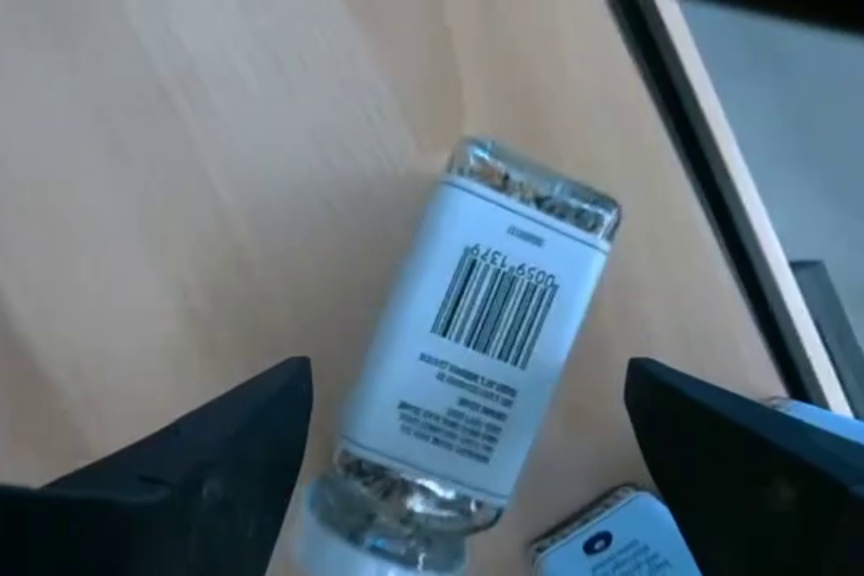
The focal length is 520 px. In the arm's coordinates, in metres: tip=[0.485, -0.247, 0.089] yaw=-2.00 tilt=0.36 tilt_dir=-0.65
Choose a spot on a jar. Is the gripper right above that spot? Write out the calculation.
Jar: at (464, 348)
Where the gripper would land: (466, 376)
Gap right in the image ~ 0.000 m
Gap up in the image ~ 0.007 m
Image right, in the arm's axes = (cos(yaw), sin(yaw)) = (cos(-2.00), sin(-2.00)) = (-0.416, -0.909)
Image up, in the arm's axes = (-sin(yaw), cos(yaw)) = (0.909, -0.416)
Move = gap right * image right + gap up * image up = 0.000 * (-0.416, -0.909) + 0.007 * (0.909, -0.416) = (0.006, -0.003) m
Goal = tip + move = (0.485, -0.247) + (0.006, -0.003) = (0.491, -0.250) m
Length of the move = sqrt(0.006**2 + (-0.003)**2) = 0.007 m
Lined up (within 0.02 m)? 0.007 < 0.02, so yes
